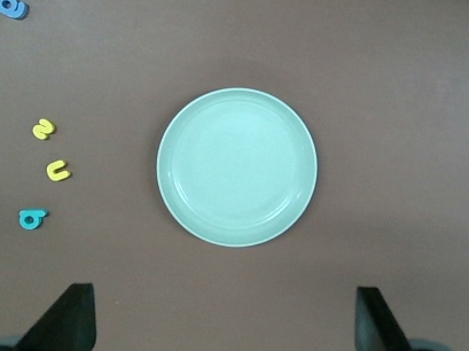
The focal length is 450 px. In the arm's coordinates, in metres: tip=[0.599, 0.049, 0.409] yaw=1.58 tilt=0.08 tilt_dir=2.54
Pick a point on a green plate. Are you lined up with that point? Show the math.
Green plate: at (236, 164)
Where the gripper would land: (232, 166)
Error right in the image ~ 0.005 m
Error up in the image ~ 0.002 m
Image right, in the arm's axes = (cos(yaw), sin(yaw)) = (cos(1.58), sin(1.58)) = (-0.009, 1.000)
Image up, in the arm's axes = (-sin(yaw), cos(yaw)) = (-1.000, -0.009)
Move = error right * image right + error up * image up = 0.005 * (-0.009, 1.000) + 0.002 * (-1.000, -0.009) = (-0.002, 0.005) m
New position = tip + move = (0.599, 0.049) + (-0.002, 0.005) = (0.597, 0.054) m
Length of the move = sqrt((-0.002)**2 + 0.005**2) = 0.005 m
Lined up (within 0.02 m)? 0.005 < 0.02, so yes
